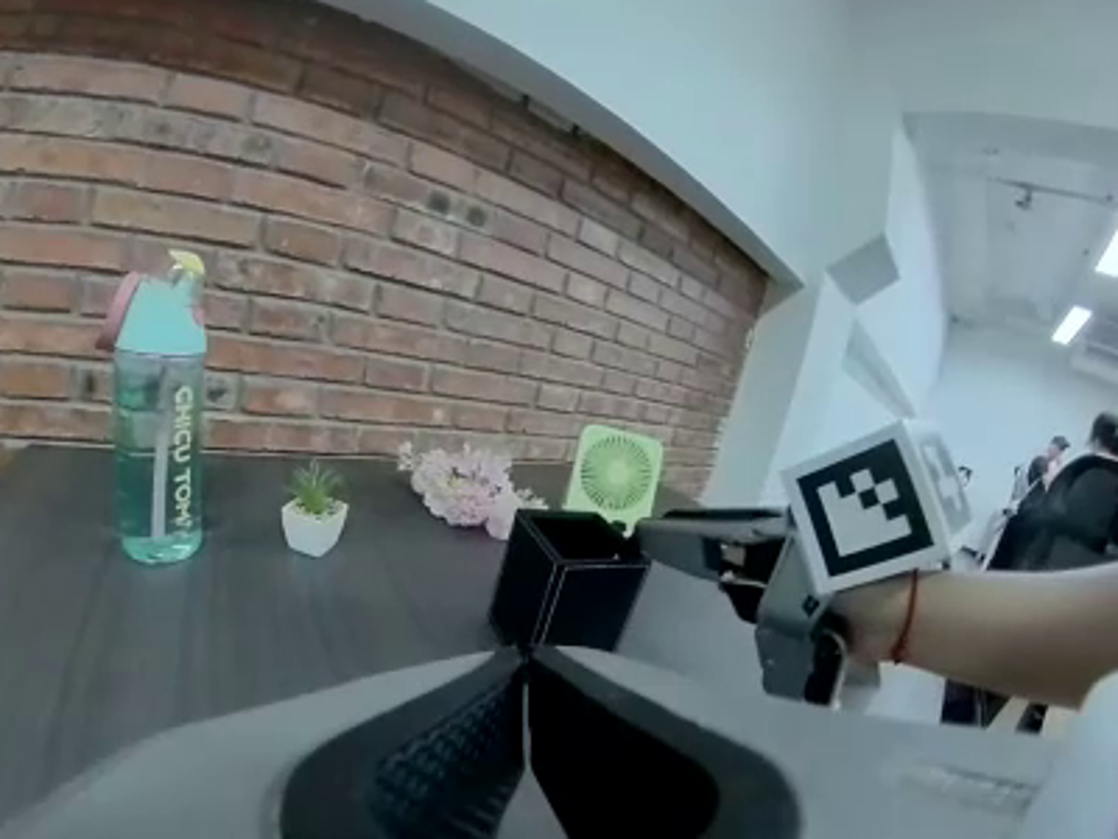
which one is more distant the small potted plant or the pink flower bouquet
pink flower bouquet
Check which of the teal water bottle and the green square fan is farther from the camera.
green square fan
